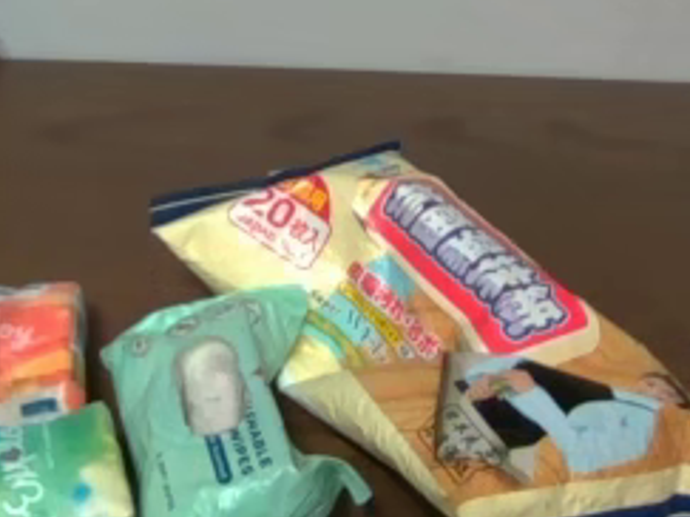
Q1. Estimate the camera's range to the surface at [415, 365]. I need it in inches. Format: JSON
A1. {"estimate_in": 11.5}

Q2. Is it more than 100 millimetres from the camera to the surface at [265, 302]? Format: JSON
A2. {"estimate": true}

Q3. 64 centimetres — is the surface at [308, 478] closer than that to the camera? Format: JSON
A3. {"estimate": true}

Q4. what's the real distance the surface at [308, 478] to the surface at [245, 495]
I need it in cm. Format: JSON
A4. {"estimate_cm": 1.9}

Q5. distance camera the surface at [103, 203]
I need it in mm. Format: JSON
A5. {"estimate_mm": 453}

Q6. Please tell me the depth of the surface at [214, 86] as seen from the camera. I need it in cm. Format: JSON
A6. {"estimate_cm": 57.9}

